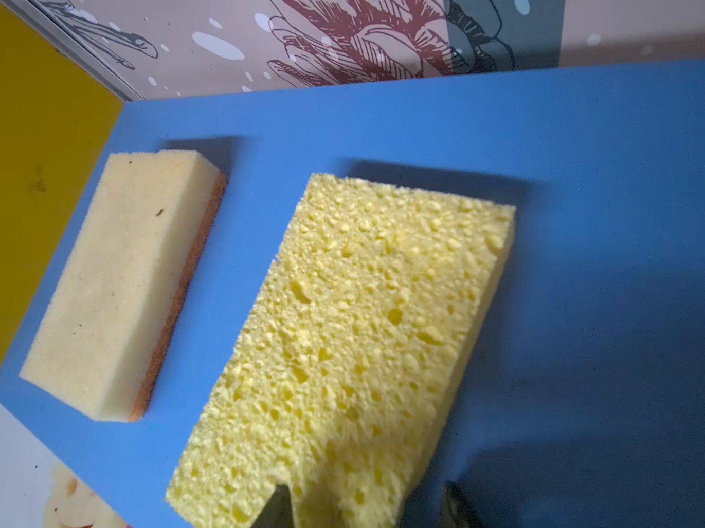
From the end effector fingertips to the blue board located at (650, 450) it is 7 cm.
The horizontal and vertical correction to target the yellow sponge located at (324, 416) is 1 cm left and 2 cm up.
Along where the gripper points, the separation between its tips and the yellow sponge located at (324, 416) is 1 cm.
